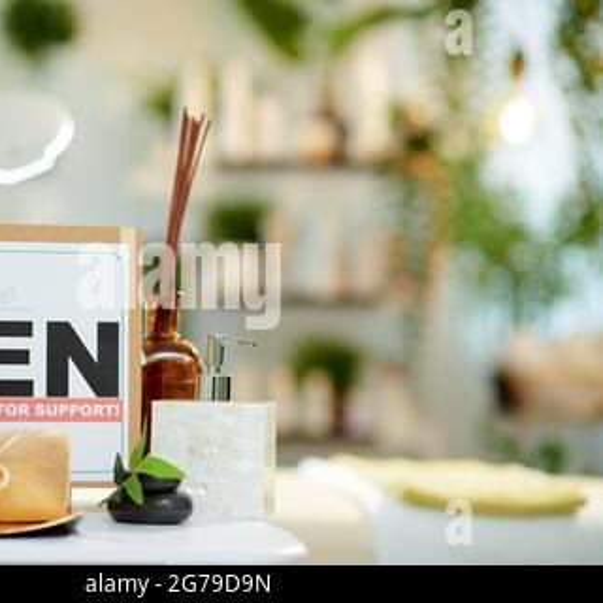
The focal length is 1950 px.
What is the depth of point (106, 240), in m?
1.637
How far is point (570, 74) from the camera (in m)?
2.254
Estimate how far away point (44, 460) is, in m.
1.596
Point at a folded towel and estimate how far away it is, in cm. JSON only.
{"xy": [472, 485], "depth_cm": 251.1}
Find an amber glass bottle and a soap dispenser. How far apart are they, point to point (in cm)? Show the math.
Amber glass bottle: pixel (166, 360), depth: about 171.0 cm
Soap dispenser: pixel (219, 443), depth: about 165.0 cm
Gap in the image plane: about 8.2 cm
Depth gap = 171.0 - 165.0 = 6.0 cm
Distance = sqrt(gap in the image plane^2 + depth gap^2) = sqrt(8.2^2 + 6.0^2) = 10.2 cm
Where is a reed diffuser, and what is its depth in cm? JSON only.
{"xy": [164, 306], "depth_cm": 171.5}
